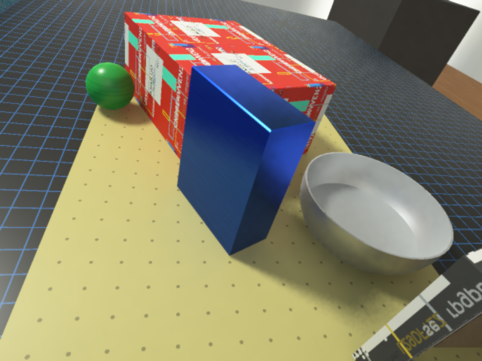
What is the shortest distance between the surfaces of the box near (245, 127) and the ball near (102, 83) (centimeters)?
14
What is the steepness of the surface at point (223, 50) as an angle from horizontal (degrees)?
0
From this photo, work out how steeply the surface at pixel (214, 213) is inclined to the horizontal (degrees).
90
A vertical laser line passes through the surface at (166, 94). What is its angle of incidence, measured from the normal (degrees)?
90
